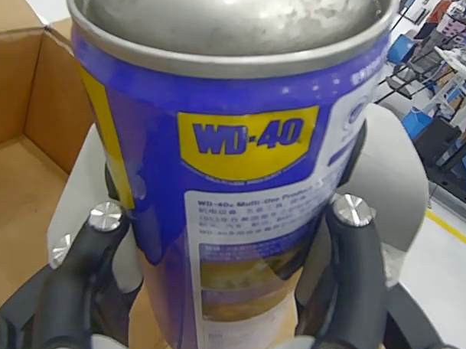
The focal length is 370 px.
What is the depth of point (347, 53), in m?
0.059
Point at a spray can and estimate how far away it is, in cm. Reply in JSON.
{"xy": [229, 70], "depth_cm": 5.6}
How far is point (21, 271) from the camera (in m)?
0.336
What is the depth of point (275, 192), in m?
0.073
